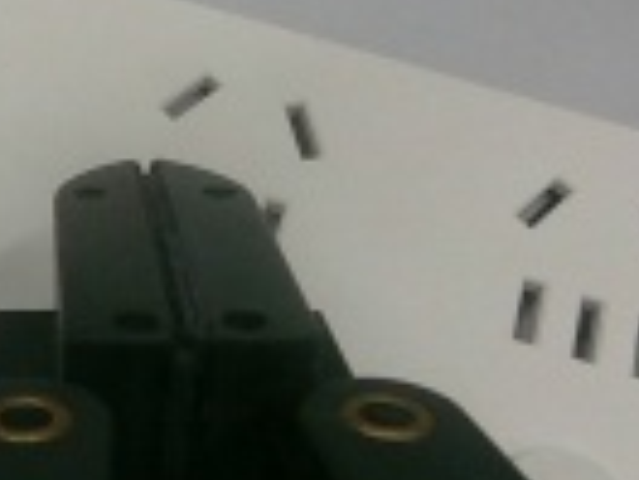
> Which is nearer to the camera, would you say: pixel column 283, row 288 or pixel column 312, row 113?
Pixel column 283, row 288
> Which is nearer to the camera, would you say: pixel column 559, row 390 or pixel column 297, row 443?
Pixel column 297, row 443
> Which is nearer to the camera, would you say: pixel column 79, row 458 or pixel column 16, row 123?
Pixel column 79, row 458
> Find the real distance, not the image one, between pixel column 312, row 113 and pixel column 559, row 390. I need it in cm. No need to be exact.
4 centimeters
